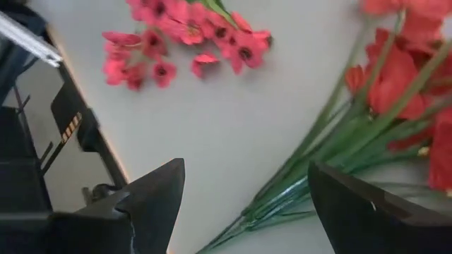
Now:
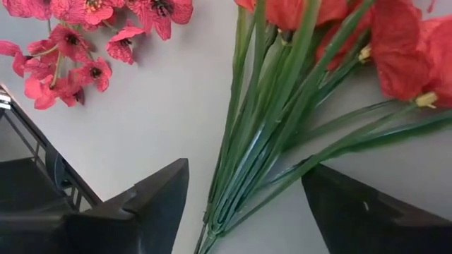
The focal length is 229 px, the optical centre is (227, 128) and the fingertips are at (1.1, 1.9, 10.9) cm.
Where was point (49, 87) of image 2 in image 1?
[121, 70]
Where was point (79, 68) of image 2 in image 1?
[149, 63]
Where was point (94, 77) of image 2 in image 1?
[159, 74]
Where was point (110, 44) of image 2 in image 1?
[194, 61]
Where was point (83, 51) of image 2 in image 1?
[157, 53]
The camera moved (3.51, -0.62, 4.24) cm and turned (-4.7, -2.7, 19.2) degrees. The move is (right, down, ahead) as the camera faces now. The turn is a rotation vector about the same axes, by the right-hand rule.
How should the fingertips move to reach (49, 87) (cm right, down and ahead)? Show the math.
In image 1: (121, 70)
Lens distortion: small
With the camera's turn undone = (121, 70) rotated by (4.7, 2.7, -19.2) degrees = (116, 88)
Shift in x = 116 - 49 = 67 px
Pixels from centre = 116 - 227 = -111 px
Depth = (focal length * move right - pixels from centre * move ahead) / shift = (229 * 3.51 - (-111) * 4.24) / 67 = (803.79 - (-470.64)) / 67 = 1274.43 / 67 = 19.0 cm
Right of the camera ≈ -15.0 cm
Down from the camera ≈ -3.4 cm
Offset = (right, down, depth) - fingertips = (-15.0, -3.4, 19.0) - (1.1, 1.9, 10.9) = (-16.1, -5.3, 8.1) cm
Between the fingers? no
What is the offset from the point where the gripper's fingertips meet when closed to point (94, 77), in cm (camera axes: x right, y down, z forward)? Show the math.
In image 1: (159, 74)
Lens distortion: small
With the camera's turn undone = (159, 74) rotated by (4.7, 2.7, -19.2) degrees = (152, 79)
Shift in x = 152 - 94 = 58 px
Pixels from centre = 152 - 227 = -75 px
Depth = (focal length * move right - pixels from centre * move ahead) / shift = (229 * 3.51 - (-75) * 4.24) / 58 = (803.79 - (-318)) / 58 = 1121.79 / 58 = 19.3 cm
Right of the camera = (x - centre x) * depth / focal length = (94 - 227) * 19.3 / 229 = -11.2 cm
Down from the camera = (y - centre y) * depth / focal length = (77 - 128) * 19.3 / 229 = -4.3 cm
Offset = (right, down, depth) - fingertips = (-11.2, -4.3, 19.3) - (1.1, 1.9, 10.9) = (-12.3, -6.2, 8.4) cm
Between the fingers? no
